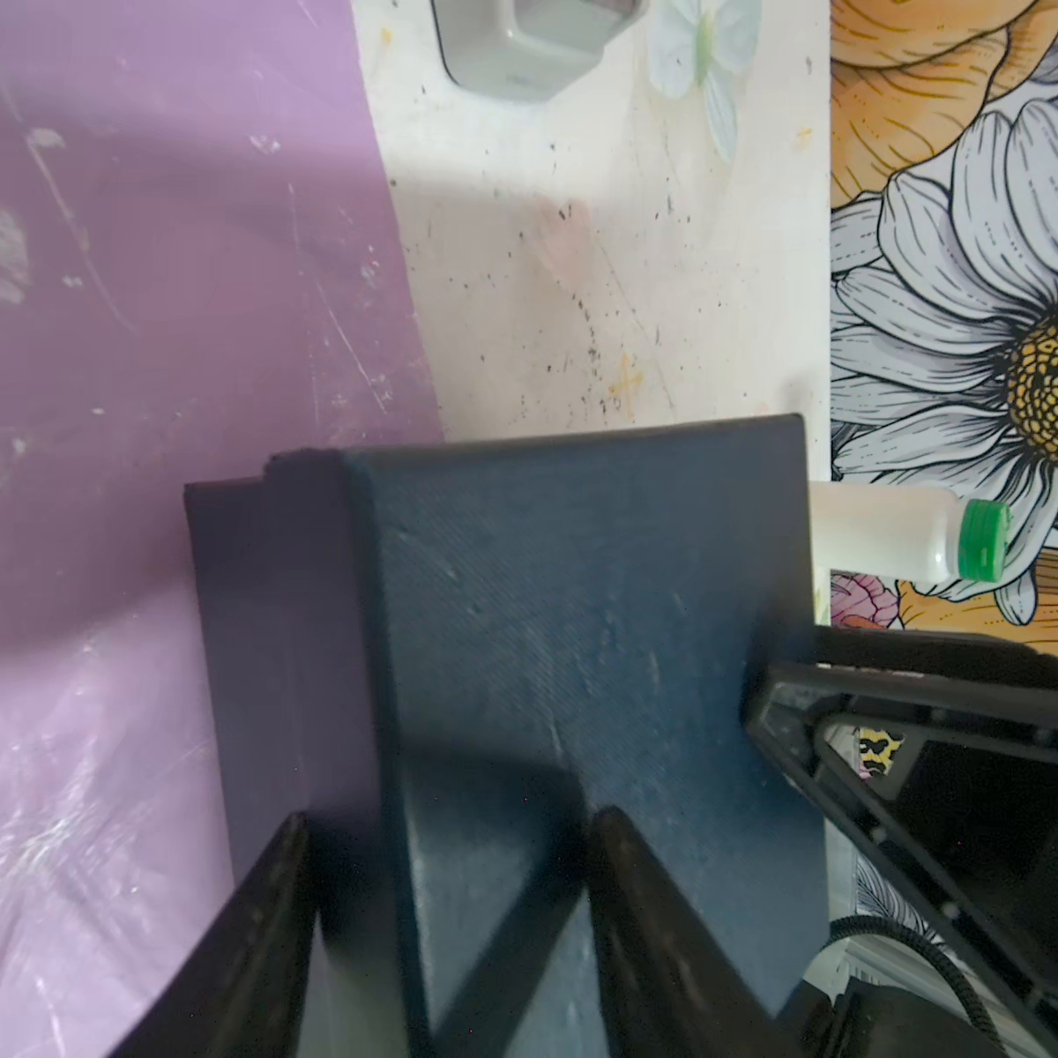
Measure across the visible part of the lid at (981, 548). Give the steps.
True size ≈ 3.9 cm
Opposite edges: (977, 580), (987, 501)
Size in the image = sqrt((987 - 977)^2 + (580 - 501)^2) = 80 px
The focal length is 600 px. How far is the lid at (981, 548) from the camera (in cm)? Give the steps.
Depth = focal length * true size / size in the image = 600 * 3.9 / 80 = 29.2 cm
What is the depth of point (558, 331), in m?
0.23
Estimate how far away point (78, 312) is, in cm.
12.5
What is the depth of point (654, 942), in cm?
6.7
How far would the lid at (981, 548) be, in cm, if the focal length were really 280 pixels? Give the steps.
Depth = focal length * true size / size in the image = 280 * 3.9 / 80 = 13.7 cm
